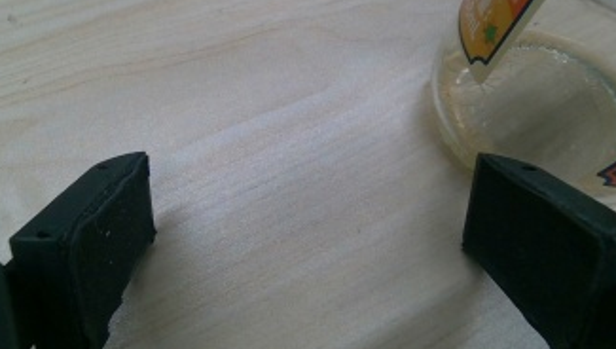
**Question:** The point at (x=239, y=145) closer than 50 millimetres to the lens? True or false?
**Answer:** false

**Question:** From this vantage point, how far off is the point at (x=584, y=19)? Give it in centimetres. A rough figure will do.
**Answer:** ~15 centimetres

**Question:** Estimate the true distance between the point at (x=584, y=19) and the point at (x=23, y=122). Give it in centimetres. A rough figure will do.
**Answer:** ~18 centimetres

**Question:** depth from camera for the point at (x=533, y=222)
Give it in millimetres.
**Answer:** ~75 millimetres

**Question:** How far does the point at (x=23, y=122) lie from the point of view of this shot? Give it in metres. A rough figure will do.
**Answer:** ~0.11 metres

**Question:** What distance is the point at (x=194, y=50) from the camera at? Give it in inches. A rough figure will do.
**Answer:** ~5 inches

